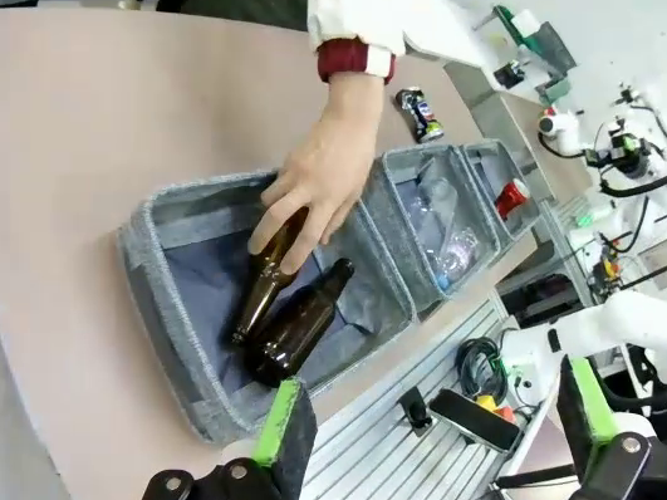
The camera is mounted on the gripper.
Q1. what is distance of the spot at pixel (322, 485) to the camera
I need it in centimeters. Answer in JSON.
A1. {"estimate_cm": 60.4}

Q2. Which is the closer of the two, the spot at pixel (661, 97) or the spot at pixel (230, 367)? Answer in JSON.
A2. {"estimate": "spot at pixel (230, 367)"}

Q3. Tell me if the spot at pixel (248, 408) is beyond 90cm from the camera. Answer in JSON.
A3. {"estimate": false}

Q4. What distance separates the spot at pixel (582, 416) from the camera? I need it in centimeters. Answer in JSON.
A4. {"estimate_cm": 10.6}

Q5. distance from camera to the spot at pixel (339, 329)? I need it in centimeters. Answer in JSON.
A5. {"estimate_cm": 55.1}

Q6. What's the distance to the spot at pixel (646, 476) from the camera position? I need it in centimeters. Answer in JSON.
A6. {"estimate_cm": 7.9}

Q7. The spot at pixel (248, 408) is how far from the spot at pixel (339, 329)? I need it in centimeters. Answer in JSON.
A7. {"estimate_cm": 17.5}

